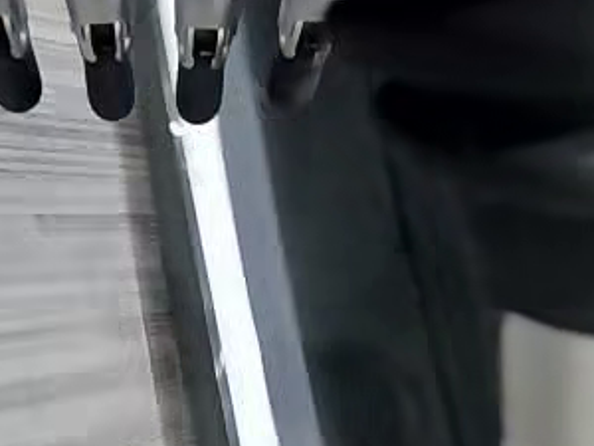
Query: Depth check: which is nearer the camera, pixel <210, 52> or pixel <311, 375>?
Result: Pixel <210, 52>.
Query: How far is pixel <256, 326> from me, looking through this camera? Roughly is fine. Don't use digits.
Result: Sixty centimetres.
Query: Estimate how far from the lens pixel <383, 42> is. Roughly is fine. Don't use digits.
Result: Seven centimetres.
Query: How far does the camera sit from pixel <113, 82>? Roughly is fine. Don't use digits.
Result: Eighteen centimetres.
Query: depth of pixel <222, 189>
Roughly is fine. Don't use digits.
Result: Sixty-two centimetres.
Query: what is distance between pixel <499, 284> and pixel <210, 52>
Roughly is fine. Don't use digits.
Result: Ten centimetres.
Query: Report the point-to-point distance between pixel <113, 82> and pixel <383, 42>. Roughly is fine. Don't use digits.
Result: Fourteen centimetres.
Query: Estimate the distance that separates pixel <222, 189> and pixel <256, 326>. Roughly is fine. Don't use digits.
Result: Fourteen centimetres.
